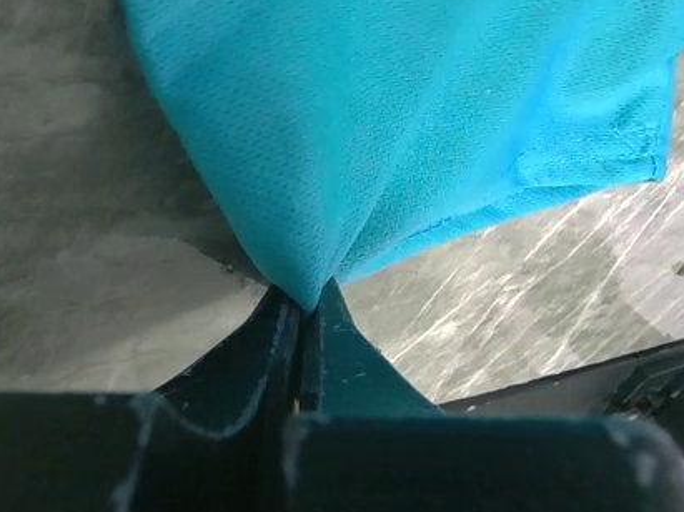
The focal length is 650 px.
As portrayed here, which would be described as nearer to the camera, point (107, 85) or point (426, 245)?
point (107, 85)

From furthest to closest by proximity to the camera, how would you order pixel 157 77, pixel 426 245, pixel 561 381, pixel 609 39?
pixel 561 381 > pixel 426 245 > pixel 609 39 > pixel 157 77

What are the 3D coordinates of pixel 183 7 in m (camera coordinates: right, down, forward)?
(-0.024, -0.037, 0.095)

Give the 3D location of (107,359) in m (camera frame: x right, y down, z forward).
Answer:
(-0.052, 0.023, 0.146)

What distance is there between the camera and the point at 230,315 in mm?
160

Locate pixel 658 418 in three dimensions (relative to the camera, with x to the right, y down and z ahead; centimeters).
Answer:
(23.8, 12.2, 49.8)

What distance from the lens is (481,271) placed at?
22.0 centimetres

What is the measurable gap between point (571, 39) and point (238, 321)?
10.4 centimetres

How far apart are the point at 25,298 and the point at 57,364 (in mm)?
23

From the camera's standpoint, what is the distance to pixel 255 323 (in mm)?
110

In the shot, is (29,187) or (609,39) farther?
(609,39)

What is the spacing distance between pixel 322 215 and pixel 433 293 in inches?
3.68

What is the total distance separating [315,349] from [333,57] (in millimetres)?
51

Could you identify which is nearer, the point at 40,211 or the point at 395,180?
the point at 40,211

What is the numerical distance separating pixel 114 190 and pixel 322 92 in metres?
0.041

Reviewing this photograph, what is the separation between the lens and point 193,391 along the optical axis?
0.082 m

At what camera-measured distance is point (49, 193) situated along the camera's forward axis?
0.356ft

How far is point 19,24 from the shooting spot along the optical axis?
87mm

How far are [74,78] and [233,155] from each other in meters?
0.028

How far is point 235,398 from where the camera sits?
0.079 meters

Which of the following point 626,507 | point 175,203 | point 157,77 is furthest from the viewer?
point 175,203

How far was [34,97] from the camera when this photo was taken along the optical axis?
0.096 meters

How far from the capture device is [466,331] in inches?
9.75
